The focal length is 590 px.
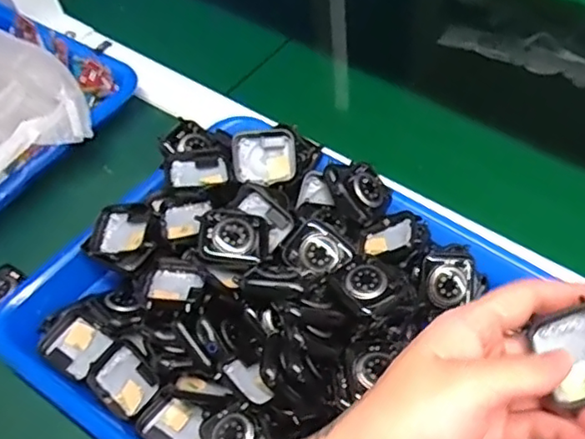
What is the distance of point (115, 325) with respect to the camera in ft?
1.25

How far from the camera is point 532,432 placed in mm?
250

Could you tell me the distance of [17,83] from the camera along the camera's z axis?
50.3 cm

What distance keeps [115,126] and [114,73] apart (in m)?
0.04

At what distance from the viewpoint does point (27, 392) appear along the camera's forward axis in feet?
1.59

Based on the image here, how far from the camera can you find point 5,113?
50.1cm

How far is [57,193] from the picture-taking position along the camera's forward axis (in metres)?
0.50

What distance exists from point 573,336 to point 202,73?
0.67m

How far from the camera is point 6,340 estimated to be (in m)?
0.39

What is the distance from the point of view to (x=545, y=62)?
0.78 metres

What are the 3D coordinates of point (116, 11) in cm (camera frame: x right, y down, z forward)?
(-17.7, -21.0, 70.9)

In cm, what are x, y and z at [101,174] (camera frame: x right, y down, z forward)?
(-14.6, -2.9, 51.0)

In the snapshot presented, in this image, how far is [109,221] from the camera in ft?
1.37

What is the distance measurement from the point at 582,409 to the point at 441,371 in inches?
3.01

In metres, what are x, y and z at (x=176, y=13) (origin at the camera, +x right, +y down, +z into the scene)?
(-0.126, -0.230, 0.774)
